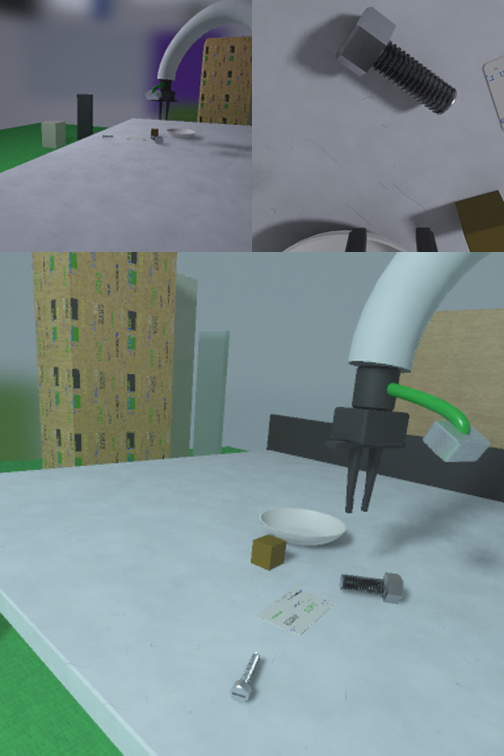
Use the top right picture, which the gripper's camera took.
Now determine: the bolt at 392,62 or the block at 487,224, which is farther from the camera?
The block is further.
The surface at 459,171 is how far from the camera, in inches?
The camera is 9.1in from the surface at 459,171.
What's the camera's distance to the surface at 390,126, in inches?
8.5in.
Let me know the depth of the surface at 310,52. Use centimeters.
19.1cm or so.
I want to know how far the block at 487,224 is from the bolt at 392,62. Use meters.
~0.134m
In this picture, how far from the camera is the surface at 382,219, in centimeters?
Depth: 25.7cm.
